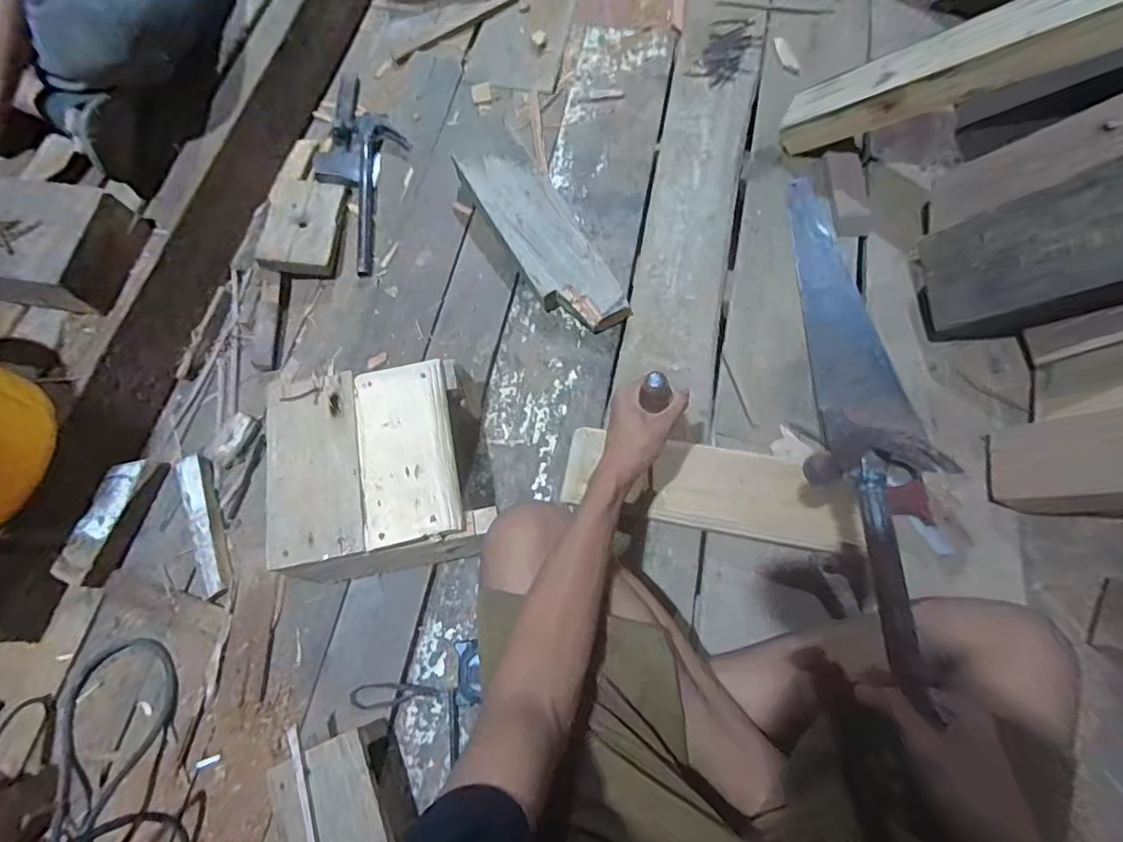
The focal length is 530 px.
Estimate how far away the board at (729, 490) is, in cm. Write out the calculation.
Opposite edges: (566, 459), (857, 517)
Physical span ≈ 37.7 cm
Span in the image = √((857 − 566)² + (517 − 459)²) = 297 px
Distance = focal length × physical span ÷ span in the image = 530 × 37.7 ÷ 297 = 67.3 cm
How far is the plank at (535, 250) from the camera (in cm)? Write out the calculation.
Opposite edges: (487, 153), (605, 330)
Physical span ≈ 33.1 cm
Span in the image = √((605 − 487)² + (330 − 153)²) = 213 px
Distance = focal length × physical span ÷ span in the image = 530 × 33.1 ÷ 213 = 82.4 cm
